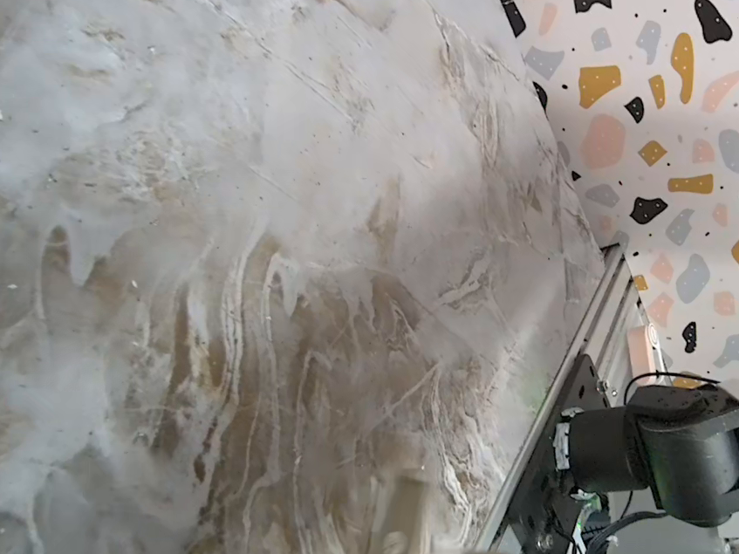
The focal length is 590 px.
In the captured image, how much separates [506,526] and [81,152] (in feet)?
1.049

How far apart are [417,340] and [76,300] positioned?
191mm

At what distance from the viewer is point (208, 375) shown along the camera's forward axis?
0.271 meters

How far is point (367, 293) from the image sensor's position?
13.88 inches

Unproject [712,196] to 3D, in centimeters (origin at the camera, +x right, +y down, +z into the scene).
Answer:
(39.4, -8.6, 61.4)

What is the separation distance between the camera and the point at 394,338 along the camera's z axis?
36.0 cm

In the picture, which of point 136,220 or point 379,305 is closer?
point 136,220

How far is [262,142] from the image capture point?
32.5cm

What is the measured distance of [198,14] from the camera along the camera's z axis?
12.43 inches

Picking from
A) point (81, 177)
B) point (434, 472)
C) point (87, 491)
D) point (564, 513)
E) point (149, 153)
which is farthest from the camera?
point (564, 513)

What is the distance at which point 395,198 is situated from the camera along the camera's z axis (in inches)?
15.42

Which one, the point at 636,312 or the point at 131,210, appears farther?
the point at 636,312

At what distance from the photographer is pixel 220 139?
12.09 inches

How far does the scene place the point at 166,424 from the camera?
0.833 feet

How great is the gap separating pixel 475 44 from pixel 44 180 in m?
0.386

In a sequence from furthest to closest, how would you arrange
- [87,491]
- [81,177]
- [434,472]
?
[434,472] → [81,177] → [87,491]

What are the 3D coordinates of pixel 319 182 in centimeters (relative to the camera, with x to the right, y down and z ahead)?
(-2.5, -4.9, 34.7)

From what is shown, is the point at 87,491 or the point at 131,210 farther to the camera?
the point at 131,210

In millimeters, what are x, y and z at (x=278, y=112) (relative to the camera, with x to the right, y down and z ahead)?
(-45, -82, 337)

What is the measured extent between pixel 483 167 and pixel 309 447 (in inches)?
10.91

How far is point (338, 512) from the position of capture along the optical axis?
300mm

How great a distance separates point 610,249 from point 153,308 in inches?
22.31

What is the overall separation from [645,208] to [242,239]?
53.2cm
